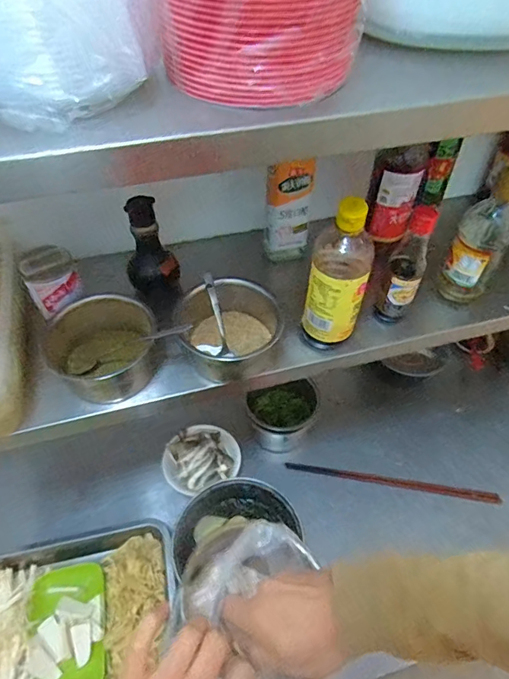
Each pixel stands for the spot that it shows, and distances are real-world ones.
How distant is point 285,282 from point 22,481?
0.713 m

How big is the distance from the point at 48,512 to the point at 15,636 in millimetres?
301

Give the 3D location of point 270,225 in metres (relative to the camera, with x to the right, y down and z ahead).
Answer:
(0.024, -0.172, 0.677)

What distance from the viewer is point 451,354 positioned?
1.031m

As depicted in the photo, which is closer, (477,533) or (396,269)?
(396,269)

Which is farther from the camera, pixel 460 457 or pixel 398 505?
pixel 460 457

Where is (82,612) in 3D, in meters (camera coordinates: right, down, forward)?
(-0.278, 0.441, 0.724)

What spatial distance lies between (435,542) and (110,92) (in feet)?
2.718

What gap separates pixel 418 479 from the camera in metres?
0.897

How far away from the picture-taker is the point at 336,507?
2.796 feet

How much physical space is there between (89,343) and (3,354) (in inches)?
3.99

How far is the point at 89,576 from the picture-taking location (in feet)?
2.492

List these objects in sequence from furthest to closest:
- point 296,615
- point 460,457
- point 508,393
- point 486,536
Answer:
point 508,393 > point 460,457 > point 486,536 > point 296,615

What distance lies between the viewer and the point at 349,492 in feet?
2.820

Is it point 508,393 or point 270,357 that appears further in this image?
point 508,393

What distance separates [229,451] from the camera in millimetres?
887

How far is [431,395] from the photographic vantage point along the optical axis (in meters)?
1.004

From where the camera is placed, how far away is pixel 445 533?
801 millimetres

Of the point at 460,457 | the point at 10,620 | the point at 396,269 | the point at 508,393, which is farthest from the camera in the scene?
the point at 508,393

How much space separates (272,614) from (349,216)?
37.7 centimetres

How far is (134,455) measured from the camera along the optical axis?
3.273ft

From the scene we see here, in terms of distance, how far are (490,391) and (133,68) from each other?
3.231 feet

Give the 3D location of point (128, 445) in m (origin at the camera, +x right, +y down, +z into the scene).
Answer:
(-0.281, 0.236, 0.996)
